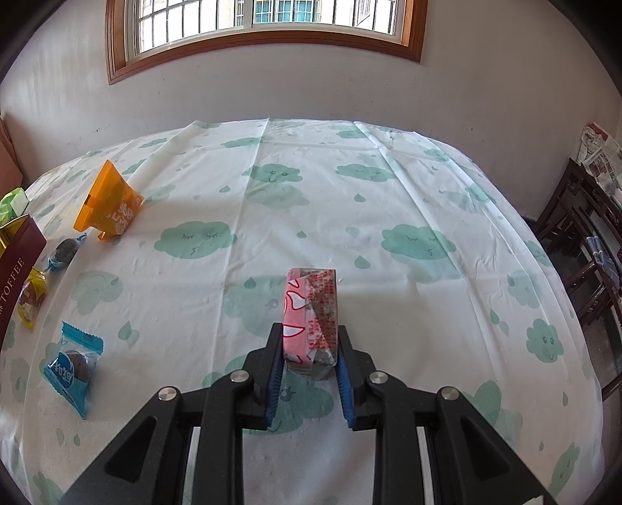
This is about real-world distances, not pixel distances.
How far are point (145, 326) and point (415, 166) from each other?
0.360 m

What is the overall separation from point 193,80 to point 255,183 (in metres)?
1.039

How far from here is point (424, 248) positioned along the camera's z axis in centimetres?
18.2

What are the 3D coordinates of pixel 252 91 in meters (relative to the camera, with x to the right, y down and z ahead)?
(-0.238, -0.784, 0.825)

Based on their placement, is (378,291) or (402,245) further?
(402,245)

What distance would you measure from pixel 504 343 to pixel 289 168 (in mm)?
272

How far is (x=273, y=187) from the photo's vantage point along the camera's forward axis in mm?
228

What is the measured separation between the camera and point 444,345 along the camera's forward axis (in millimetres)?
127

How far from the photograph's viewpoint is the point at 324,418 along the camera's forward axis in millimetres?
101

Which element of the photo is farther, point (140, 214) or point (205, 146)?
point (205, 146)

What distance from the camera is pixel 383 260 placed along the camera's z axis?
170 mm

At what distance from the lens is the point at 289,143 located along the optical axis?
310 millimetres

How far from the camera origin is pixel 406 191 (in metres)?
0.241

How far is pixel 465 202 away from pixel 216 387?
12.30 inches

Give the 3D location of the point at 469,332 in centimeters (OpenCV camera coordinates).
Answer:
(11.2, 4.4, 13.2)

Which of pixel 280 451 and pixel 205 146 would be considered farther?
pixel 205 146

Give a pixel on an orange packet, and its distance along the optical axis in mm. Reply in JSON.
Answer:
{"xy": [109, 205], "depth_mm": 155}

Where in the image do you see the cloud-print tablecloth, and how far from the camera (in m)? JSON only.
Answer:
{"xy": [350, 217], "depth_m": 0.201}

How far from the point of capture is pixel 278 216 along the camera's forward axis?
196 mm
